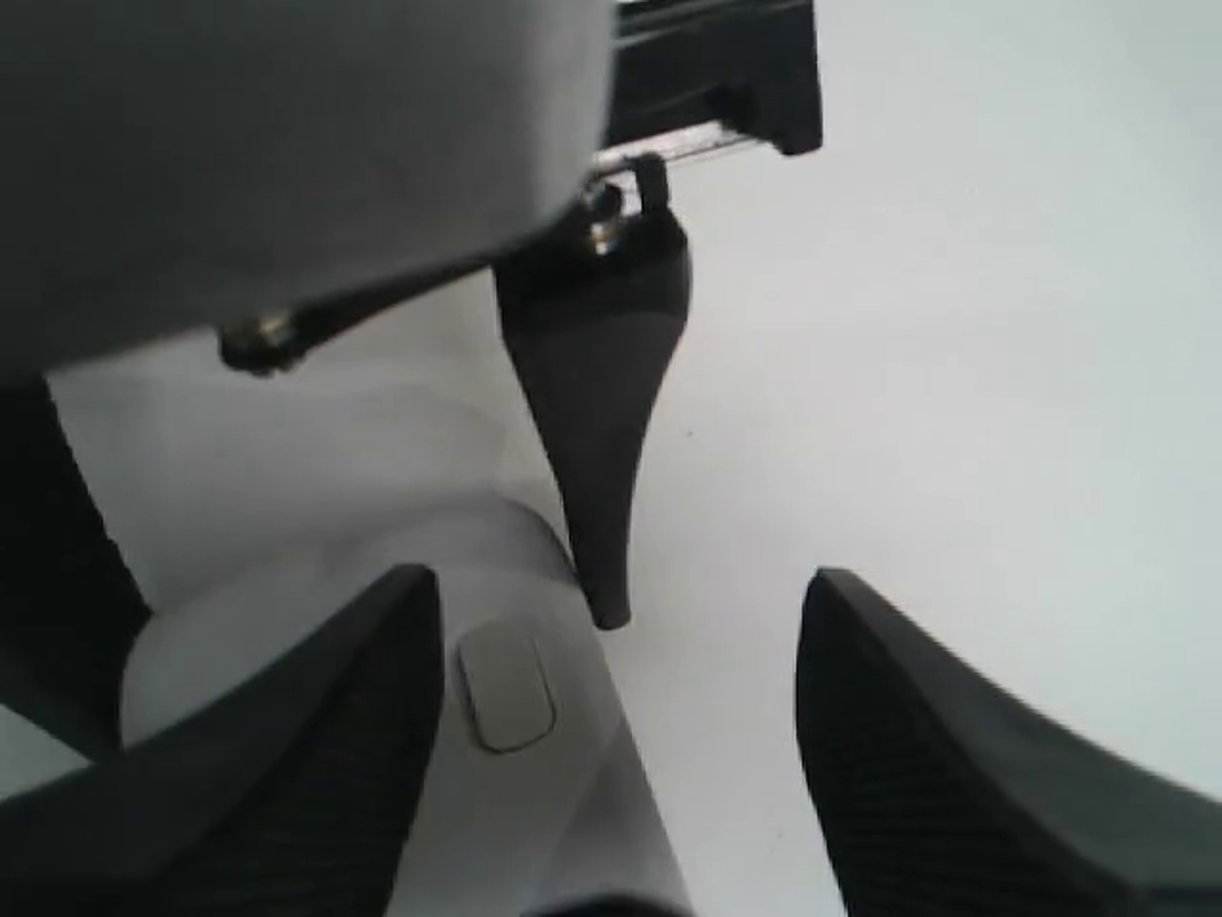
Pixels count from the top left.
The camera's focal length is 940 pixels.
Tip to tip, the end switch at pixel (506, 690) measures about two centimetres.
